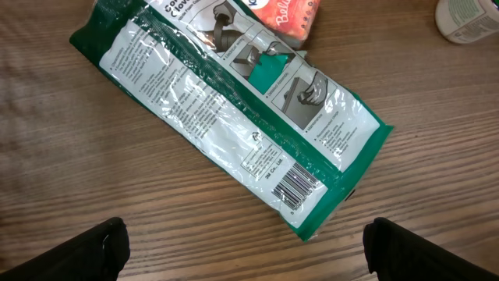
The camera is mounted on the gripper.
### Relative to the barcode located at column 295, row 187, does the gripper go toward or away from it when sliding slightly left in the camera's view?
Away from

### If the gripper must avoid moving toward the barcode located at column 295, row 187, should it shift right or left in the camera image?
Left

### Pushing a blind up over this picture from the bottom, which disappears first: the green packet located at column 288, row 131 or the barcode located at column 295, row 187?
The barcode

